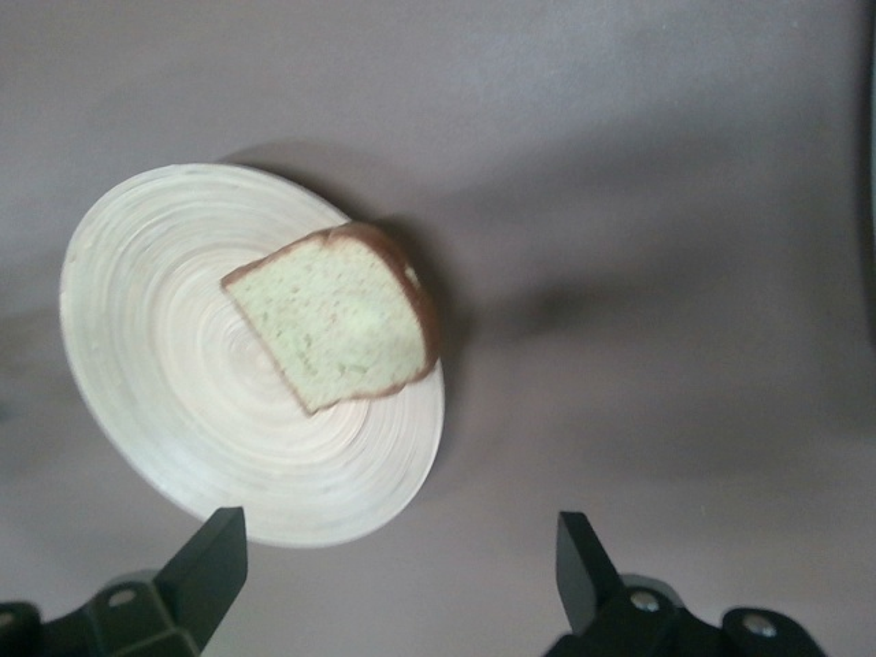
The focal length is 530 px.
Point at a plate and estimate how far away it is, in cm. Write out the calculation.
Location: (179, 344)
Edges: (130, 178), (359, 535)
Size in the image = sqrt((359 - 130)**2 + (535 - 178)**2) = 424 px
Physical size ~ 30.5 cm
Distance = focal length * physical size / size in the image = 530 * 30.5 / 424 = 38.1 cm
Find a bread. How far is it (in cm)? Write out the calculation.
Location: (336, 322)
Edges: (296, 241), (385, 396)
Size in the image = sqrt((385 - 296)**2 + (396 - 241)**2) = 179 px
Physical size ~ 11.3 cm
Distance = focal length * physical size / size in the image = 530 * 11.3 / 179 = 33.5 cm
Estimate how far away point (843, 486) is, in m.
0.336
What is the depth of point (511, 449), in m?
0.391
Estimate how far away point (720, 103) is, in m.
0.275
